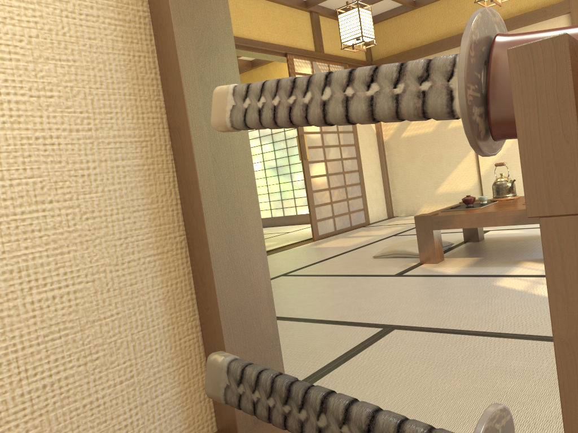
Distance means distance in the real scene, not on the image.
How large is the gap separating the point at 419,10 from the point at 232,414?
22.9ft

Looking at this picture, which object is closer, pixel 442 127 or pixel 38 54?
pixel 38 54

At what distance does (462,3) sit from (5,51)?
6.84 meters

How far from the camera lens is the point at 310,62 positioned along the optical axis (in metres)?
6.28

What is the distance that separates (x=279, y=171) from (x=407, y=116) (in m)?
8.76

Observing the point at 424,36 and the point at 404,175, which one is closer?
the point at 424,36

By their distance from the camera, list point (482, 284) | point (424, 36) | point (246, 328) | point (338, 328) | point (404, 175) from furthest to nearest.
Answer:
point (404, 175), point (424, 36), point (482, 284), point (338, 328), point (246, 328)

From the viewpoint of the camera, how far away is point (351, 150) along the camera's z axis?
6.86 m

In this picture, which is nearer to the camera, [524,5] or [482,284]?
[482,284]

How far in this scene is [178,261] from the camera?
1.17 meters

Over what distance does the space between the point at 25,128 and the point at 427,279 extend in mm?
2599

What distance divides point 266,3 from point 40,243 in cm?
555

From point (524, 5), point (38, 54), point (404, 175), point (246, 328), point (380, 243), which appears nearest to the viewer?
point (38, 54)

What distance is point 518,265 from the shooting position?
3100mm

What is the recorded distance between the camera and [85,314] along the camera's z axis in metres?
0.99

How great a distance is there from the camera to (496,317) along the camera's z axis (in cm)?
218

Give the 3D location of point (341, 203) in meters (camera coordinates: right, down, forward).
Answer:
(0.69, -0.17, 6.58)

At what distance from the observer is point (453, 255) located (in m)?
3.78

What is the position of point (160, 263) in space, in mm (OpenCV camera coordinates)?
(-291, 106, 1135)

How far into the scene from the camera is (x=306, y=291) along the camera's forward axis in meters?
3.26

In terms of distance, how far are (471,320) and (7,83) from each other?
1.95 metres

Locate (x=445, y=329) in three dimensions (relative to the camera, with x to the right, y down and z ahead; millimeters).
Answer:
(660, 479, 2116)

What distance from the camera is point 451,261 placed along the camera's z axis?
11.6ft
